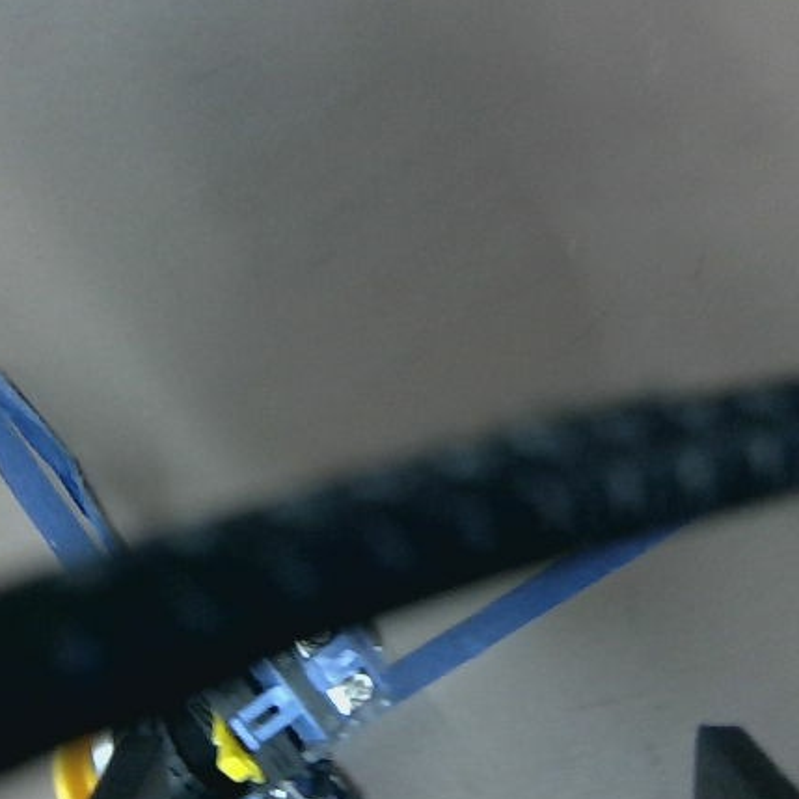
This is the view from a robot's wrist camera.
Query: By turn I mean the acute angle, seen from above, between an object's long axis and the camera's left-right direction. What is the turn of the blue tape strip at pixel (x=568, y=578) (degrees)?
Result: 33
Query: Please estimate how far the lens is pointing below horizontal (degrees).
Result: 85
